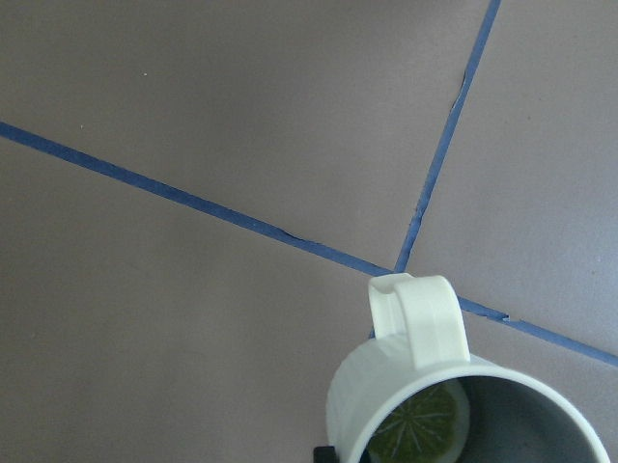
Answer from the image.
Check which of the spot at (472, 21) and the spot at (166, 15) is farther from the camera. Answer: the spot at (472, 21)
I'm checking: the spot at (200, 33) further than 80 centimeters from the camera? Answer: no
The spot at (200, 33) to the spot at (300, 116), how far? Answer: 10.0 centimeters
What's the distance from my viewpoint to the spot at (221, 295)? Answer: 36.6 centimeters
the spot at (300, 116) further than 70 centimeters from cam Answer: no
